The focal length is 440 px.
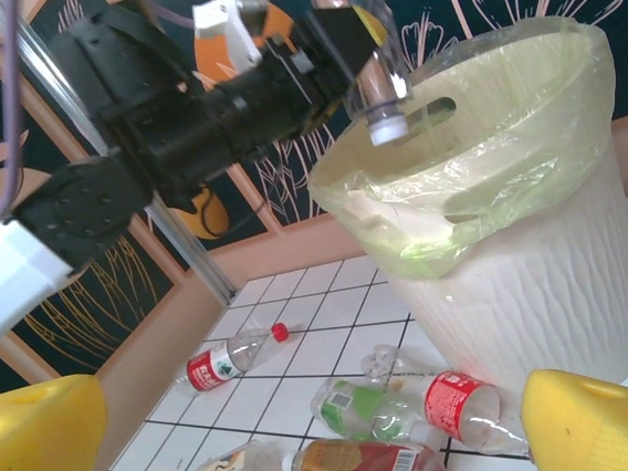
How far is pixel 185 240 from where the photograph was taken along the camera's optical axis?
106.4cm

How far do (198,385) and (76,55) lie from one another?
62.6cm

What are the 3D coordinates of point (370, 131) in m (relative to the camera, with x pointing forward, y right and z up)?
(0.360, 0.047, 0.086)

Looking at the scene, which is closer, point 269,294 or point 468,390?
point 468,390

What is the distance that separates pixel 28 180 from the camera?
827 mm

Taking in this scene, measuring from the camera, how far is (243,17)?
32.0 centimetres

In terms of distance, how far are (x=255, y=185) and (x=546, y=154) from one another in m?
0.673

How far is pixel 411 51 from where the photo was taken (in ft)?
2.067

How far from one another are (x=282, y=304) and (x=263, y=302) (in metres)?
0.072

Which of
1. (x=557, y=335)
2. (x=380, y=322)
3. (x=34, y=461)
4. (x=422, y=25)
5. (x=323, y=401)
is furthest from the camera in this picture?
(x=380, y=322)

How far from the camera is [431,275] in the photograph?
0.356m

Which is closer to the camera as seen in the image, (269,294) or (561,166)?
(561,166)

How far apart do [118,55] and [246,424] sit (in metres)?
0.564

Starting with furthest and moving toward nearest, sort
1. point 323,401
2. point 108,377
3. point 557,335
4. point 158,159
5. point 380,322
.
point 108,377
point 380,322
point 323,401
point 557,335
point 158,159

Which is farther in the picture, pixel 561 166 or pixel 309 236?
pixel 309 236

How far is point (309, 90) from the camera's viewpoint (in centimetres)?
29.6

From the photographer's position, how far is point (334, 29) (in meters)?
0.305

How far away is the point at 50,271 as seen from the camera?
0.917 feet

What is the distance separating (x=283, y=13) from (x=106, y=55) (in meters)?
0.465

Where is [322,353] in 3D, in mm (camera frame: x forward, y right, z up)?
(707, 13, -190)

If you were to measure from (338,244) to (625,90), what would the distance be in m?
0.533

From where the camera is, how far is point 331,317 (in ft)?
2.535

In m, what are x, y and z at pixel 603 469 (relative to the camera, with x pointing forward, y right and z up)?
(0.071, 0.046, -0.037)
